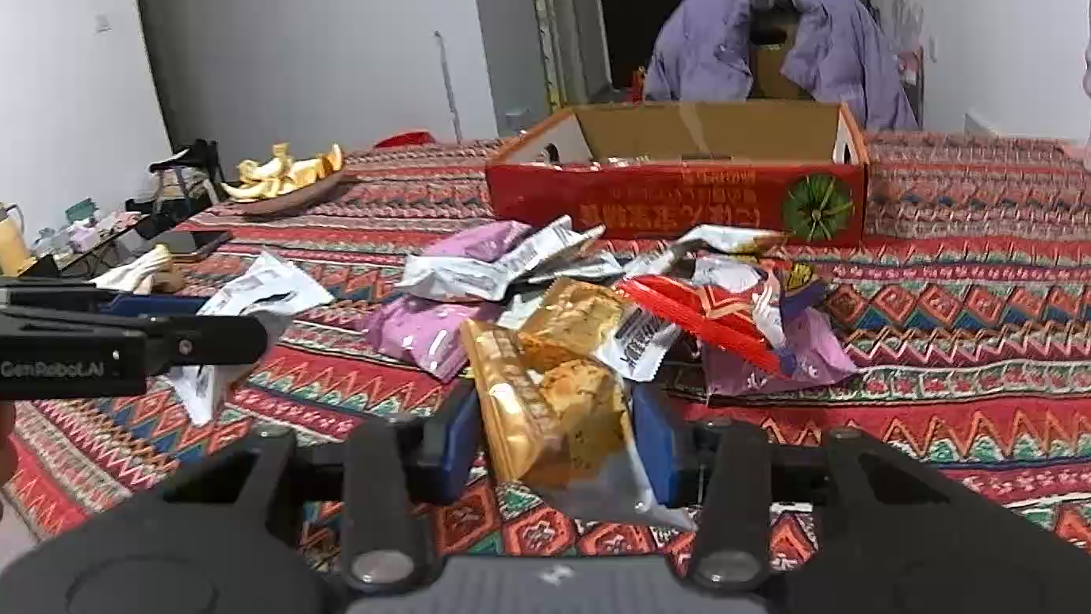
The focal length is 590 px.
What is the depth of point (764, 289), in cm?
28.2
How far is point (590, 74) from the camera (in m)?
4.624
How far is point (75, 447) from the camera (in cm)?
31.5
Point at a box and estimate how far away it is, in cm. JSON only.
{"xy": [646, 170], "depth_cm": 46.9}
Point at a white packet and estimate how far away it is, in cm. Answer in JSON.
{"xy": [439, 278], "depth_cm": 40.1}
